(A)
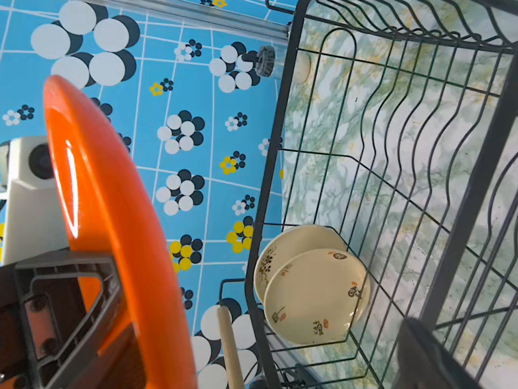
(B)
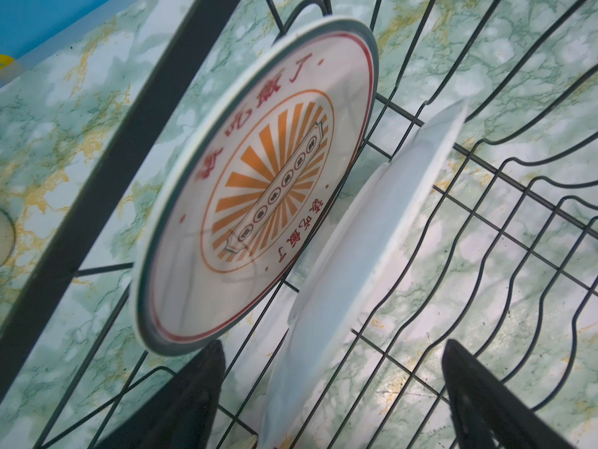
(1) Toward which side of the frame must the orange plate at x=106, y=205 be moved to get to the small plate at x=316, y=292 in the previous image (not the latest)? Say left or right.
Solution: right
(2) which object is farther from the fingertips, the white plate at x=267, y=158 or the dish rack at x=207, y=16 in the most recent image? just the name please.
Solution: the dish rack
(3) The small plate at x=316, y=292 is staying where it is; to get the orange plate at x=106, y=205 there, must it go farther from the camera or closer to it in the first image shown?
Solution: farther
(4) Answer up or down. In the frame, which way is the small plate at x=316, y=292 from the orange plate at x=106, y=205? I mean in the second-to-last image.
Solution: down
